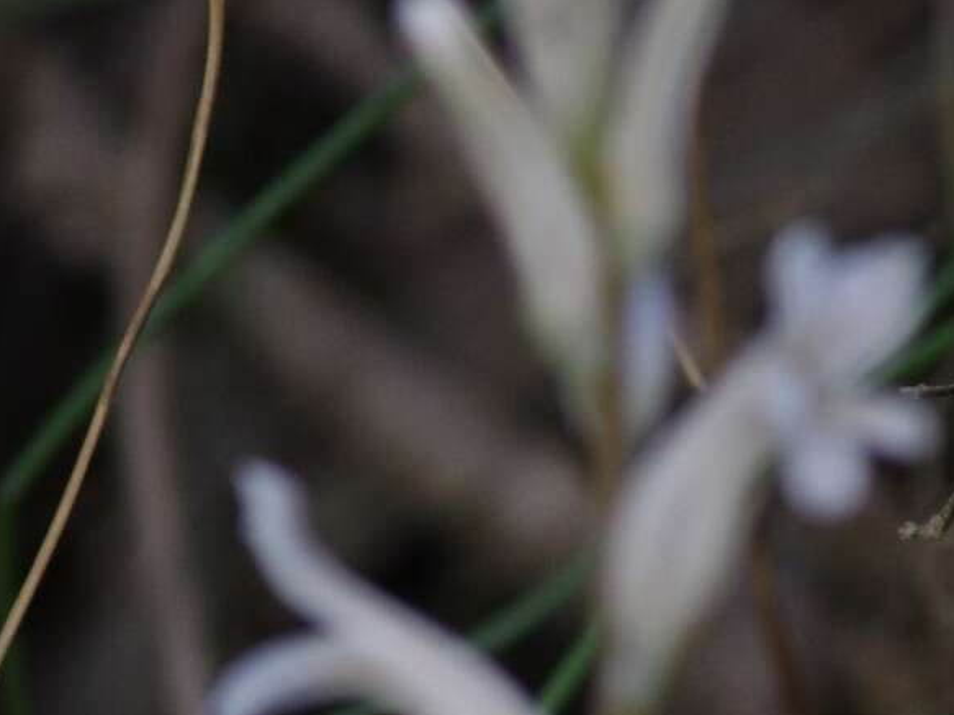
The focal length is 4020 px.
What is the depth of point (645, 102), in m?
0.101
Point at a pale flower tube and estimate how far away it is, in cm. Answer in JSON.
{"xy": [409, 689], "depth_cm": 10.4}
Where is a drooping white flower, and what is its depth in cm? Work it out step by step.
Pixel: (765, 437)
Endpoints: (609, 689), (909, 242)
Size in pixels = √((909 - 609)² + (689 - 242)²) = 538 px
True size ≈ 1.4 cm
Distance from the camera = focal length × true size / size in pixels = 4020 × 1.4 / 538 = 10.5 cm
